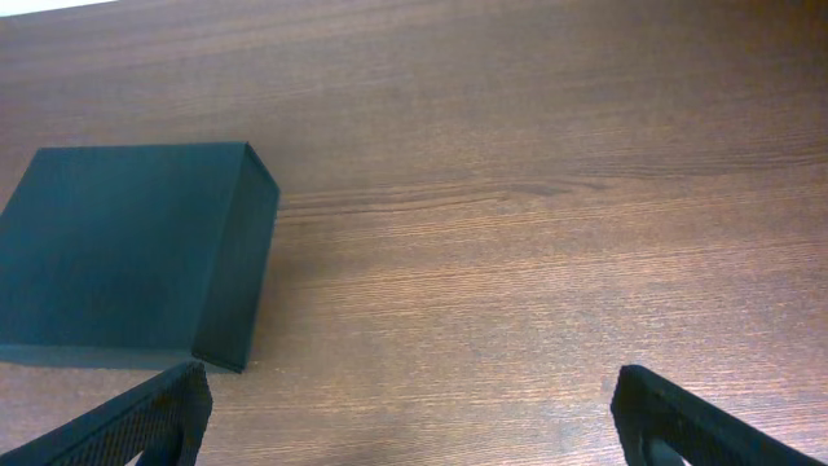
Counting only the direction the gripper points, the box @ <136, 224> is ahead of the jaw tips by 9.2 inches.
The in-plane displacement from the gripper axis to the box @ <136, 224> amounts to 8.7 inches left and 2.5 inches down.
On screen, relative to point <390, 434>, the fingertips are higher.
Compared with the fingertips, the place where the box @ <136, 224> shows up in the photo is higher.
